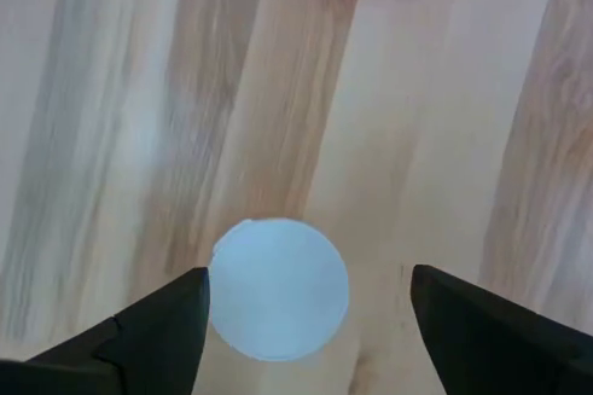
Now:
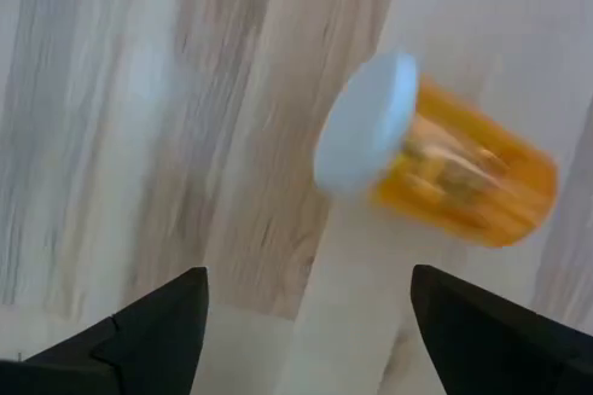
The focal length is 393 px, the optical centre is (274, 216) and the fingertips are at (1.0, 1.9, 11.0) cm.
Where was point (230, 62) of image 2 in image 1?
[207, 134]
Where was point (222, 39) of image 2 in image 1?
[202, 114]
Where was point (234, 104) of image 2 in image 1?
[212, 166]
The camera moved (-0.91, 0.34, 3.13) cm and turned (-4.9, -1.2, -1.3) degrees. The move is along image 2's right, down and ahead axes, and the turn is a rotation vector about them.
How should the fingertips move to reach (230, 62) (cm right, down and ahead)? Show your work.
Match in image 1: (207, 134)
Lens distortion: small
Without the rotation = (207, 134) rotated by (4.9, 1.2, 1.3) degrees = (216, 97)
Parallax in y = 97 - 62 = 35 px
Pixels from centre = 97 - 216 = -119 px
Depth = (focal length · move down - pixels from centre · move ahead) / parallax = (393 · 0.34 - (-119) · 3.13) / 35 = (133.62 - (-372.47)) / 35 = 506.09 / 35 = 14.5 cm
Right of the camera = (x - centre x) · depth / focal length = (230 - 274) · 14.5 / 393 = -1.6 cm
Down from the camera = (y - centre y) · depth / focal length = (62 - 216) · 14.5 / 393 = -5.7 cm
Offset = (right, down, depth) - fingertips = (-1.6, -5.7, 14.5) - (1.0, 1.9, 11.0) = (-2.6, -7.6, 3.5) cm
If I closed now, would that point be between the fingertips? no
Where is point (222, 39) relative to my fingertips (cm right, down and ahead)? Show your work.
Match in image 1: (202, 114)
Lens distortion: small
Without the rotation = (202, 114) rotated by (4.9, 1.2, 1.3) degrees = (211, 76)
Parallax in y = 76 - 39 = 37 px
Pixels from centre = 76 - 216 = -140 px
Depth = (focal length · move down - pixels from centre · move ahead) / parallax = (393 · 0.34 - (-140) · 3.13) / 37 = (133.62 - (-438.2)) / 37 = 571.82 / 37 = 15.5 cm
Right of the camera = (x - centre x) · depth / focal length = (222 - 274) · 15.5 / 393 = -2.1 cm
Down from the camera = (y - centre y) · depth / focal length = (39 - 216) · 15.5 / 393 = -7.0 cm
Offset = (right, down, depth) - fingertips = (-2.1, -7.0, 15.5) - (1.0, 1.9, 11.0) = (-3.1, -8.9, 4.5) cm
If I closed now, would that point be between the fingertips? no
